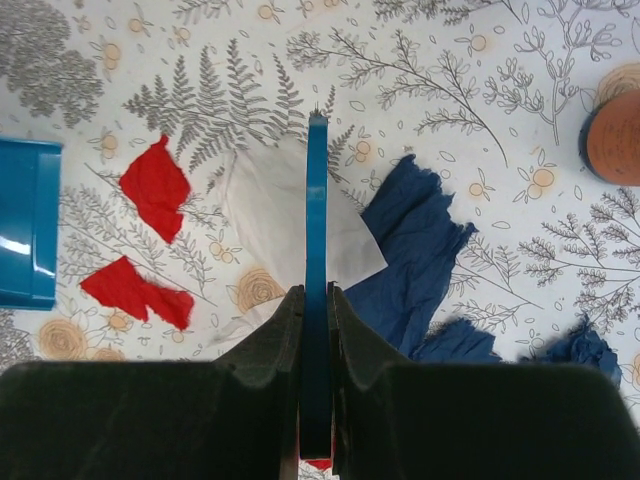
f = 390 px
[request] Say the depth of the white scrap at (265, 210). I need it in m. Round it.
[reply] The camera is 0.27 m from the white scrap at (265, 210).
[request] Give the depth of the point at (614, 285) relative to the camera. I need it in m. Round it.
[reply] Depth: 0.26 m.
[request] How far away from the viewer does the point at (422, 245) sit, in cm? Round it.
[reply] Close to 26 cm.
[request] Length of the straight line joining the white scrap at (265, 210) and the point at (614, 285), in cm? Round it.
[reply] I'd say 24 cm.
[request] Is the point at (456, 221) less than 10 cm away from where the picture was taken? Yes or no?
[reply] No.
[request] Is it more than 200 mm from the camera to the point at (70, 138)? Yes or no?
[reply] Yes.
